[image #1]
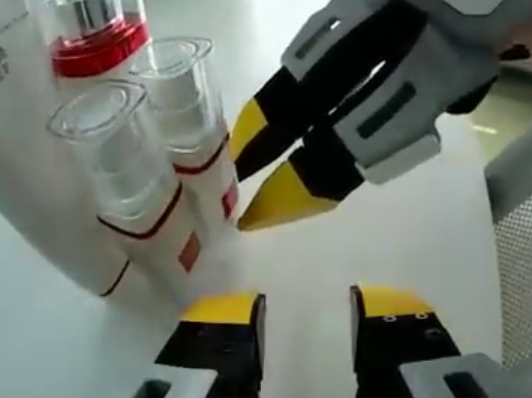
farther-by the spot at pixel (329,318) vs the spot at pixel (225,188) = 2.1 cm
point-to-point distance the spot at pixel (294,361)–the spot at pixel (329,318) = 3.0 cm
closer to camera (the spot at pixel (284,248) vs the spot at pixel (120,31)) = The spot at pixel (120,31)
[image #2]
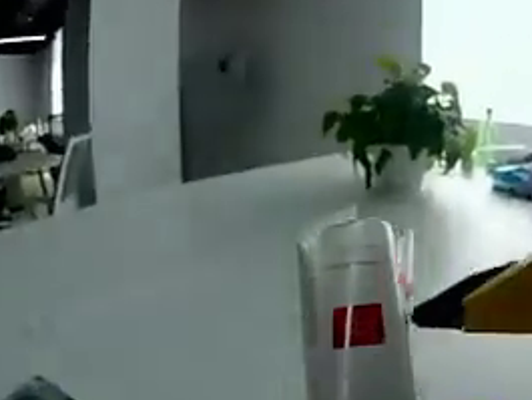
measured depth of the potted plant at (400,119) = 97.8 cm
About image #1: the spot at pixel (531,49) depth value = 8.3 cm
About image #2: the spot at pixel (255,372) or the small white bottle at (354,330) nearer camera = The small white bottle at (354,330)
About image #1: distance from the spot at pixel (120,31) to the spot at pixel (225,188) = 7.9 cm
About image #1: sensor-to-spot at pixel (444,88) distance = 9.0 cm
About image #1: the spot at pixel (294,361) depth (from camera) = 14.6 cm
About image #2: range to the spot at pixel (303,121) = 304.5 cm
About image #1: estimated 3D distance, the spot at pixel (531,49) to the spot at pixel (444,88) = 5.0 cm
